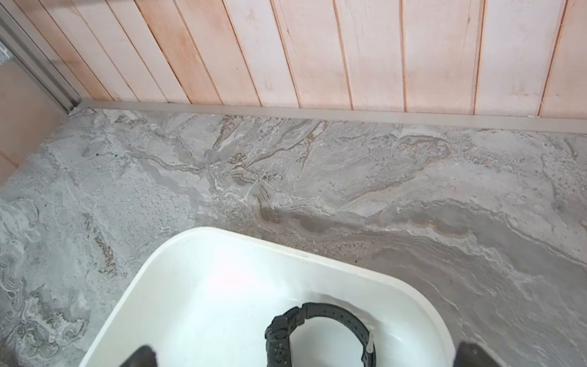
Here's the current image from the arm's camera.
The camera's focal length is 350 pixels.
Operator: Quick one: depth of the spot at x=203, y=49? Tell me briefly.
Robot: 47.5 cm, roughly.
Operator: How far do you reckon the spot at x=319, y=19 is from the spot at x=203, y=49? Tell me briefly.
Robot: Estimated: 17.6 cm.
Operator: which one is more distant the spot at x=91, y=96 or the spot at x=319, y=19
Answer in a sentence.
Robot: The spot at x=91, y=96 sits farther back.
